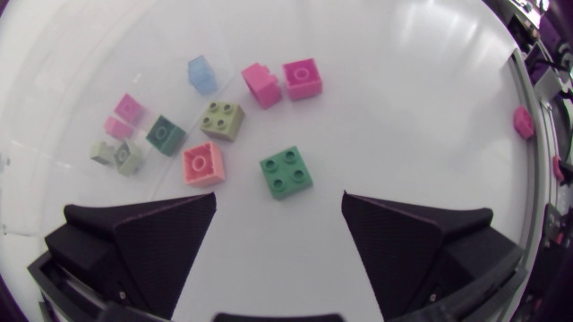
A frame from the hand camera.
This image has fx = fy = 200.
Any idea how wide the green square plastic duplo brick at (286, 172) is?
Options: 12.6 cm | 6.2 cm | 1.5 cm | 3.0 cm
3.0 cm
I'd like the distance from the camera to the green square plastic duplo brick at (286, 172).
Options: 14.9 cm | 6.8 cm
14.9 cm
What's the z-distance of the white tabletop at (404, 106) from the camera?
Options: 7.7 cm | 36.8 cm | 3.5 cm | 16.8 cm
16.8 cm
